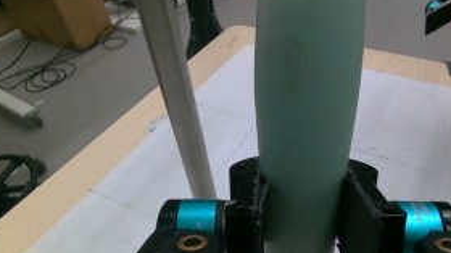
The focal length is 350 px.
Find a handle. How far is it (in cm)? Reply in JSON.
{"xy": [308, 147], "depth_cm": 8.2}
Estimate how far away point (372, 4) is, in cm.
220.9
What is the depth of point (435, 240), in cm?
6.9
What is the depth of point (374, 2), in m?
2.233
